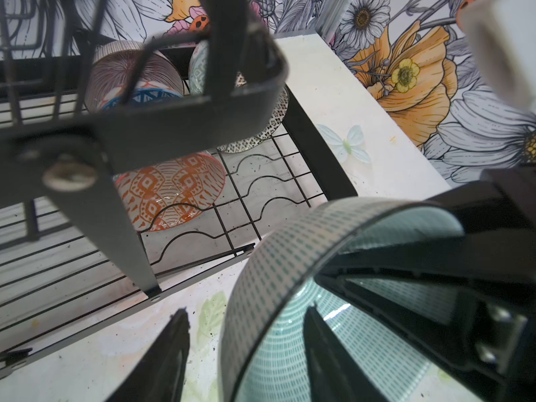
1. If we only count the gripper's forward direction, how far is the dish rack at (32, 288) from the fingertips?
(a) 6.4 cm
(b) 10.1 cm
(b)
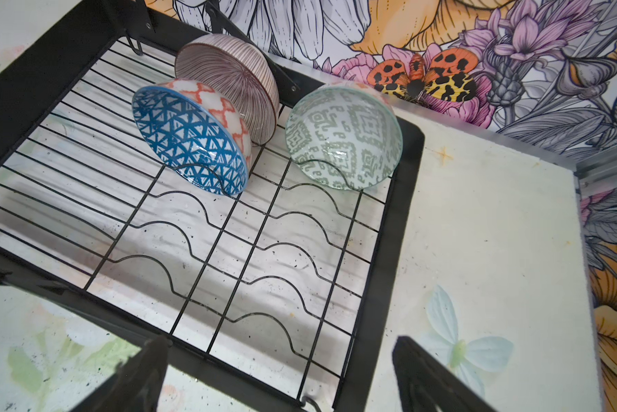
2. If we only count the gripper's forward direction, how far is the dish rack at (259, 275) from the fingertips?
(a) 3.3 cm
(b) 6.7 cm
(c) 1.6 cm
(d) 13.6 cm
(d)
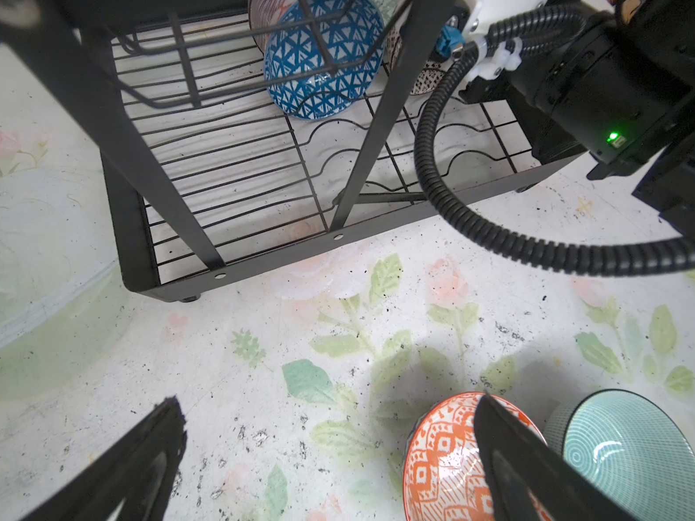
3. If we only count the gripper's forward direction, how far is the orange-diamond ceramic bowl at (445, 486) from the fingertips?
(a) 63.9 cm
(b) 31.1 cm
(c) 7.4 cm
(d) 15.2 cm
(c)
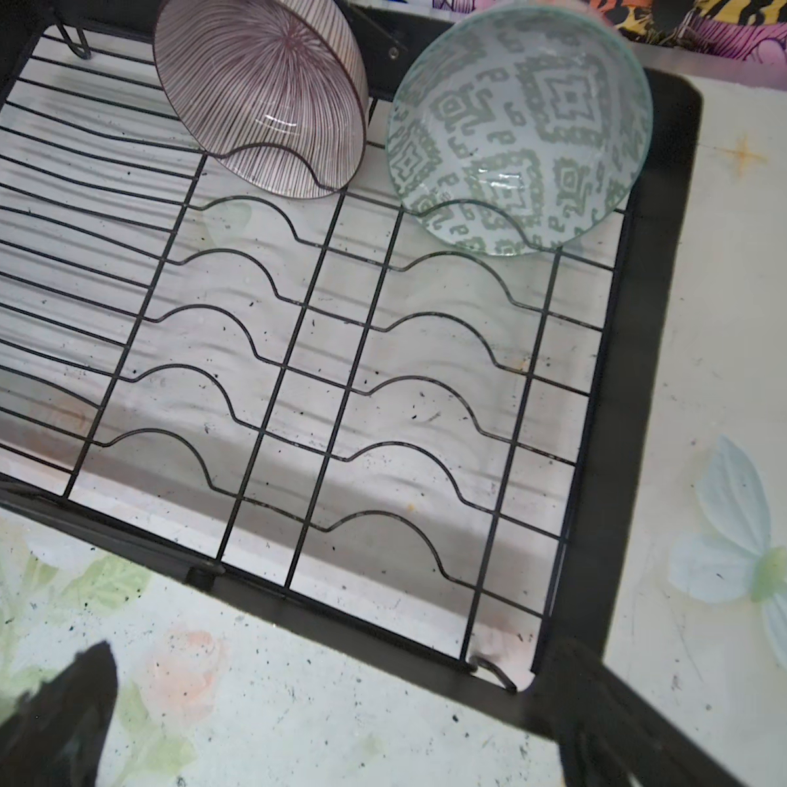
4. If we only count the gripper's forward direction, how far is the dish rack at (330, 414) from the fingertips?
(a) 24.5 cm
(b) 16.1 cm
(b)
